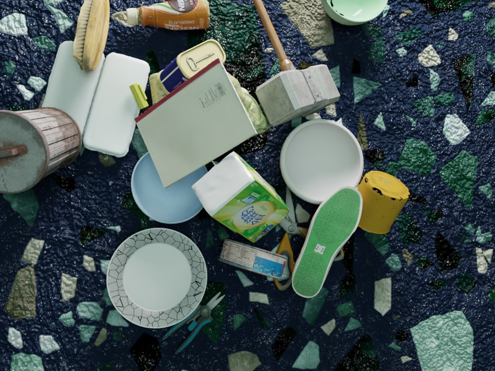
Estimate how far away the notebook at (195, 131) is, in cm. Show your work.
Endpoints: (147, 150), (239, 96)
True size ≈ 19.1 cm
Size in the image = √((239 - 147)² + (150 - 96)²) = 107 px
Focal length ≈ 470 px
Depth = focal length × true size / size in the image = 470 × 19.1 / 107 = 83.9 cm
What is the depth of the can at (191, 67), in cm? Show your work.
Endpoints: (160, 81), (222, 47)
True size ≈ 13.9 cm
Size in the image = √((222 - 160)² + (81 - 47)²) = 71 px
Depth = focal length × true size / size in the image = 470 × 13.9 / 71 = 92.0 cm
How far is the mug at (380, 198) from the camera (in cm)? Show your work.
Endpoints: (381, 171), (381, 234)
True size ≈ 13.1 cm
Size in the image = 234 - 171 = 63 px
Depth = focal length × true size / size in the image = 470 × 13.1 / 63 = 97.7 cm
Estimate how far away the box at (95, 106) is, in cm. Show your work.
Endpoints: (114, 52), (88, 149)
True size ≈ 20.2 cm
Size in the image = √((114 - 88)² + (149 - 52)²) = 100 px
Depth = focal length × true size / size in the image = 470 × 20.2 / 100 = 94.9 cm
